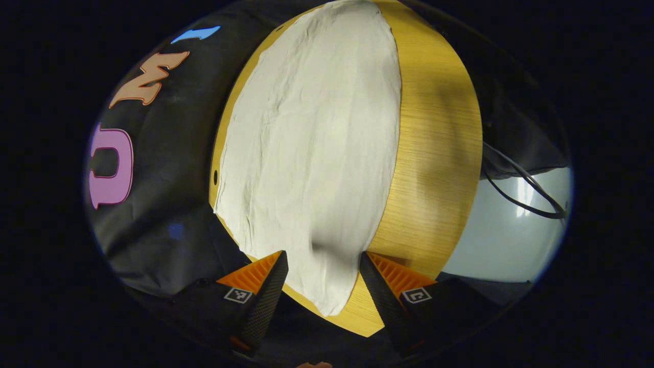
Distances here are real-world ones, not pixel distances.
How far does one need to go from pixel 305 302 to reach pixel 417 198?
0.240m

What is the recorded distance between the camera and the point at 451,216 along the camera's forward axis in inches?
3.71

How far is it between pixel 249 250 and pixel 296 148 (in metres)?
0.246

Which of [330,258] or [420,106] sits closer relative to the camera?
[420,106]

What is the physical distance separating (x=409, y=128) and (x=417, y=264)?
12.9 centimetres

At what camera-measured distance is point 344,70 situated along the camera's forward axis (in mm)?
143

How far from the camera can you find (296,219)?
193 mm

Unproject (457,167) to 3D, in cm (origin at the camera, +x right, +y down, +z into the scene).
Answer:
(9.6, -1.6, 9.0)

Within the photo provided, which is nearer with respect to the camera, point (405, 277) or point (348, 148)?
point (405, 277)

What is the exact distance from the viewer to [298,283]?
20.2 cm

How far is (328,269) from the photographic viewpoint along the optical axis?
0.535 ft

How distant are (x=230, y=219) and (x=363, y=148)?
0.376 m

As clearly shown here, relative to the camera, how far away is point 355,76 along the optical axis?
134 mm

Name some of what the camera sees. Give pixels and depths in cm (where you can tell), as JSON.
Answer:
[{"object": "trousers", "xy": [311, 148], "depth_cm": 17.5}, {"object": "table", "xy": [434, 153], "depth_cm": 10.1}, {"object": "dark cable", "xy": [531, 209]}]

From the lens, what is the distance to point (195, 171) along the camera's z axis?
1.442 feet

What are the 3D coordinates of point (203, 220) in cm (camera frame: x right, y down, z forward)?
(-44.9, 13.5, 46.2)

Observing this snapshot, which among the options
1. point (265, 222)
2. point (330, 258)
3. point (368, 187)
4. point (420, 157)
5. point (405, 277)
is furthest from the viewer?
point (265, 222)

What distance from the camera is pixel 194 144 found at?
1.338 feet
